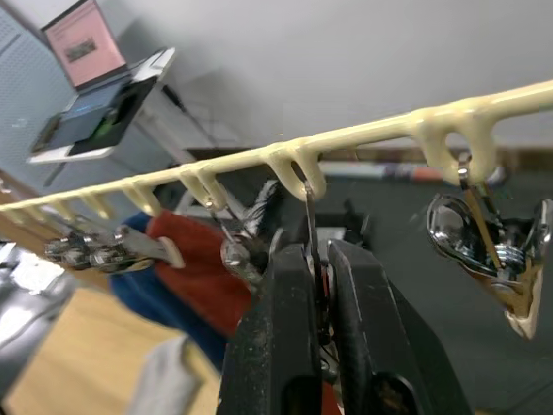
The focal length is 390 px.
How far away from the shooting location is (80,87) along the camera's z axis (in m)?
1.316

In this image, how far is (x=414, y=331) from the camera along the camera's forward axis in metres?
0.067

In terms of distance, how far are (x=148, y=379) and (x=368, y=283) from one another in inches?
15.47

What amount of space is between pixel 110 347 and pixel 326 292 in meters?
0.471

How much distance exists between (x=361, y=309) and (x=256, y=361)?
21mm

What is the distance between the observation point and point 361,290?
0.074m

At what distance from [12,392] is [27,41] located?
139.4 centimetres

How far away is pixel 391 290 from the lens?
0.075 m

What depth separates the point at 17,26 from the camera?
4.680ft

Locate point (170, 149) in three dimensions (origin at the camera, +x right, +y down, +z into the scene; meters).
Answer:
(-0.312, -0.170, 1.150)

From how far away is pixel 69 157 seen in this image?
1.058 m

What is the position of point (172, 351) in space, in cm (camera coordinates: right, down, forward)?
(-10.7, 14.8, 39.9)

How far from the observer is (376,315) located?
0.068 m

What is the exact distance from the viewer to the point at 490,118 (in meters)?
0.078

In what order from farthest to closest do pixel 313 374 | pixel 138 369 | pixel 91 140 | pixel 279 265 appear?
1. pixel 91 140
2. pixel 138 369
3. pixel 279 265
4. pixel 313 374

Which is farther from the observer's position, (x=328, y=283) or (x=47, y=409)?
(x=47, y=409)

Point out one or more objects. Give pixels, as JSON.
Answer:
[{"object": "empty clip", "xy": [493, 260]}, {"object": "metal clip", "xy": [308, 210]}]

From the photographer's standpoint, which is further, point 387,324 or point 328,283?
point 328,283
